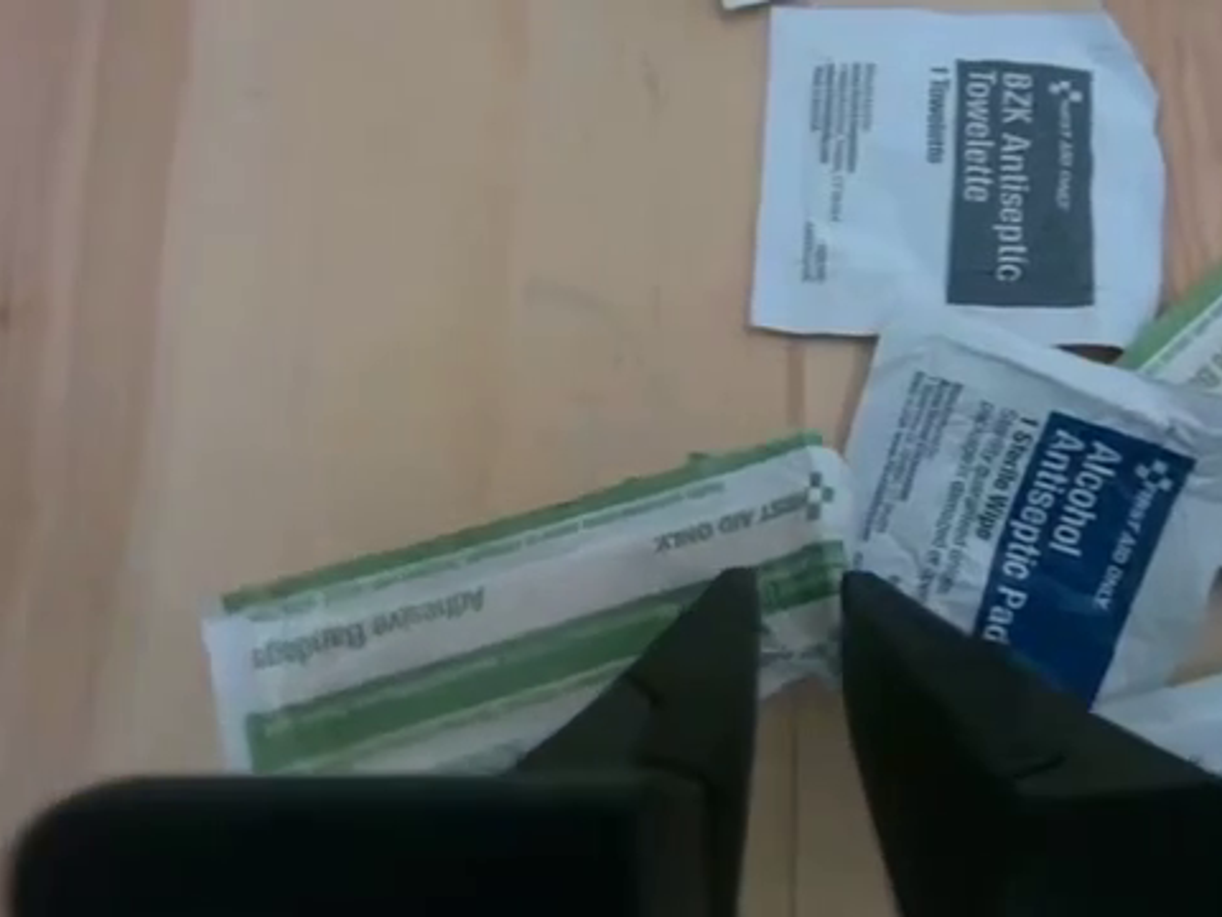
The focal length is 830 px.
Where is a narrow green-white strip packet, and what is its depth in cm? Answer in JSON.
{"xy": [406, 661], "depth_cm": 9.8}
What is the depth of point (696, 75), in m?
0.111
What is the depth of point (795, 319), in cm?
10.3
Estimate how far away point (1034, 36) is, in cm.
11.1
